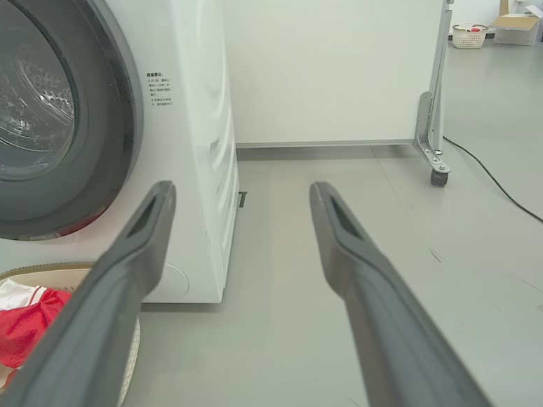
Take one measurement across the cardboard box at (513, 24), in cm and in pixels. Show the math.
Real span ≈ 32.7 cm
Endpoints: (496, 19), (542, 32)
Span in pixels = sqrt((542 - 496)^2 + (32 - 19)^2) = 48 px
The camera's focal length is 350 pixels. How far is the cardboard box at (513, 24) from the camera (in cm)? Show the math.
Depth = focal length * real span / span in pixels = 350 * 32.7 / 48 = 238.4 cm
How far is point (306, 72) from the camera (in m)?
1.06
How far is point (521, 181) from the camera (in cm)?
93.5
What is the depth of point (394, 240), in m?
0.79
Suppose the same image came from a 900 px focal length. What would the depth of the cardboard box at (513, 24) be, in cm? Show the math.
Depth = focal length * real span / span in pixels = 900 * 32.7 / 48 = 613.1 cm
